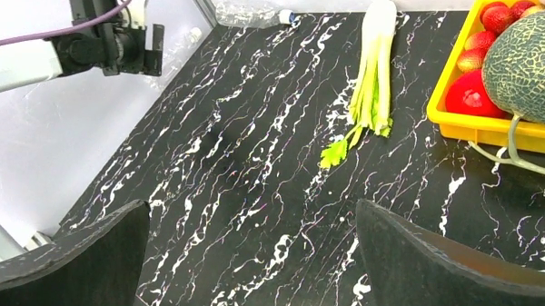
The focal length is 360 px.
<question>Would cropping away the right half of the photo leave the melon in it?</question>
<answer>No</answer>
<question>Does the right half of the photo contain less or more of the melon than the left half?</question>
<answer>More</answer>
